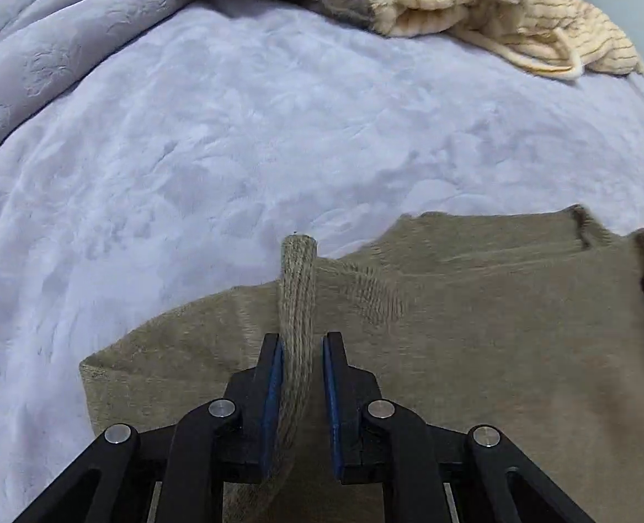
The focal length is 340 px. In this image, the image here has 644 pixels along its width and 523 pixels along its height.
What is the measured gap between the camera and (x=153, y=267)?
6.36 inches

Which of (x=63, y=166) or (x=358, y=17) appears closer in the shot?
(x=63, y=166)

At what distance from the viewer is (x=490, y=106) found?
0.233 meters

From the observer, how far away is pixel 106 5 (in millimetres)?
226

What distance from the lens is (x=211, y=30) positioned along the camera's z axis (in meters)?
0.281

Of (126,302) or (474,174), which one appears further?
(474,174)

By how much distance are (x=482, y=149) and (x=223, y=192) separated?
18.0cm

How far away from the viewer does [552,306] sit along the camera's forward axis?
0.508ft

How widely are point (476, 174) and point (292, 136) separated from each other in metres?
0.126

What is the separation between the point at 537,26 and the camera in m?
0.301

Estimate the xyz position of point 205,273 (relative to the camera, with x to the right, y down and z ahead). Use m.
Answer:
(-0.058, 0.006, 0.164)

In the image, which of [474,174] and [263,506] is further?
[474,174]

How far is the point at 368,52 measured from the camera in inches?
10.50

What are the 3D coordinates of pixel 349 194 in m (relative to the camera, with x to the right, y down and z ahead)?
(0.016, -0.039, 0.196)

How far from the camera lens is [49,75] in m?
0.206

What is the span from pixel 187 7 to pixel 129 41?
0.094 metres

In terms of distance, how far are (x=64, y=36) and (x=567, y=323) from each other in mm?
465
